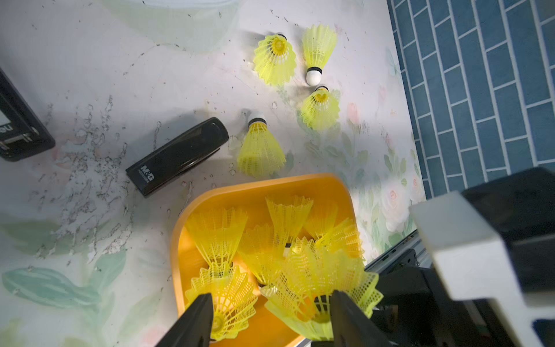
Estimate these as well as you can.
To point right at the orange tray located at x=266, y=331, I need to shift 0.5 centimetres to the left and 14.6 centimetres down.
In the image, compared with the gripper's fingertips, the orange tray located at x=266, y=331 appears lower.
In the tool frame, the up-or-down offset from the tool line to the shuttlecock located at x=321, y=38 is 14.7 centimetres up.
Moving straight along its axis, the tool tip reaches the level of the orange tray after 6.2 centimetres.
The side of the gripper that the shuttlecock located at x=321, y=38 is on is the right.
